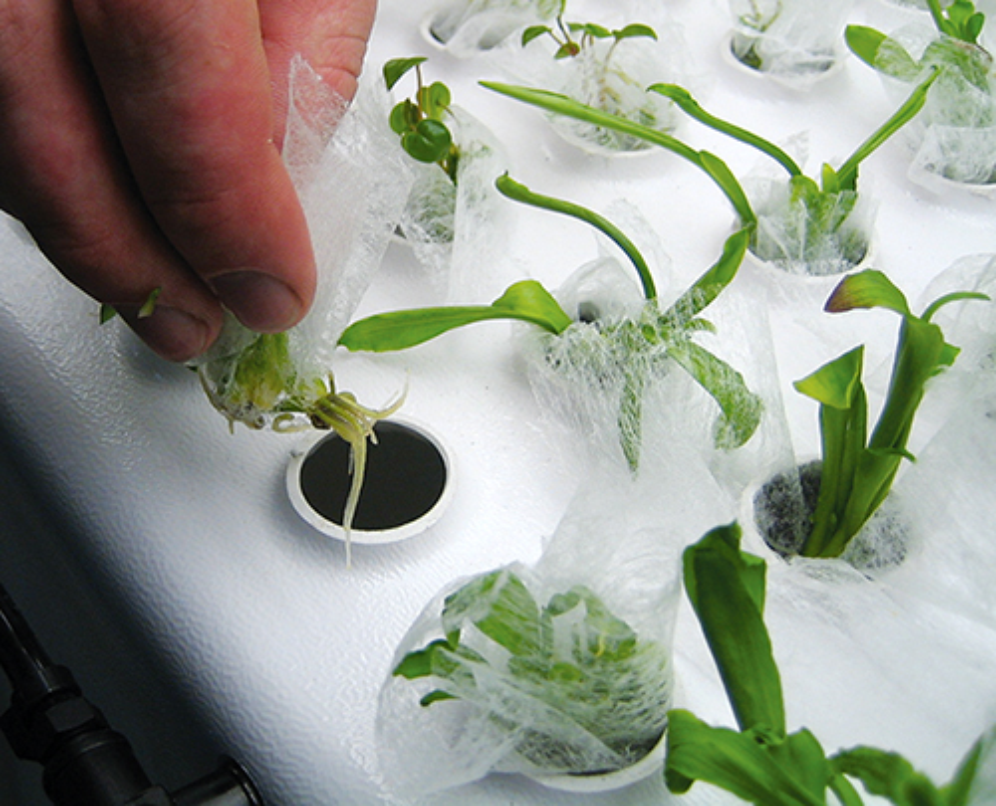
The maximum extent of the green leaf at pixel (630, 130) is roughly 5 cm.
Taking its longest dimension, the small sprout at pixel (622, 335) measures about 7 cm.
